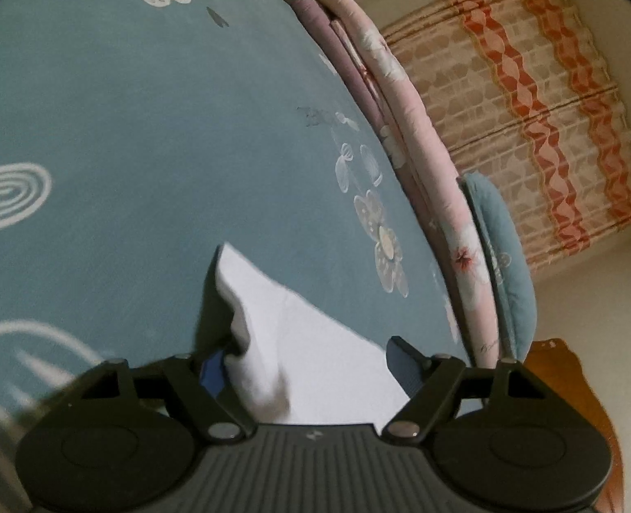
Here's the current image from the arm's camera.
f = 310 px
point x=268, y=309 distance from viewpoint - 0.169 metres.
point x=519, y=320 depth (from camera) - 0.846 metres.
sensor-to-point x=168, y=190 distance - 0.142 metres.
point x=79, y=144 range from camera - 0.102 metres.
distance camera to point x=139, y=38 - 0.149 metres.
